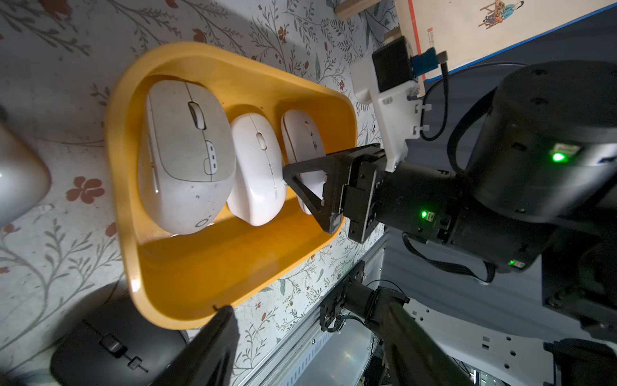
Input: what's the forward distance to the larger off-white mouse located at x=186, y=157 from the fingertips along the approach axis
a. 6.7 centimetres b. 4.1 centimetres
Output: a.
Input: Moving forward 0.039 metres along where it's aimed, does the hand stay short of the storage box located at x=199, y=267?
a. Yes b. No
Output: a.
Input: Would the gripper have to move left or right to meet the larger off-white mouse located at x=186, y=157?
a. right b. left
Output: b.
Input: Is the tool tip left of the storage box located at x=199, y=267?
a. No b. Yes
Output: a.
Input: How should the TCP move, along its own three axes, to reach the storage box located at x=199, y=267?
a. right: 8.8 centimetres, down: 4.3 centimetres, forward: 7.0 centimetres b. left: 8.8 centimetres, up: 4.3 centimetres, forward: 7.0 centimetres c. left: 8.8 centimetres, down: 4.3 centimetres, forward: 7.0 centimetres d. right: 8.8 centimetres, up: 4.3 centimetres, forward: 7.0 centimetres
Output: c.
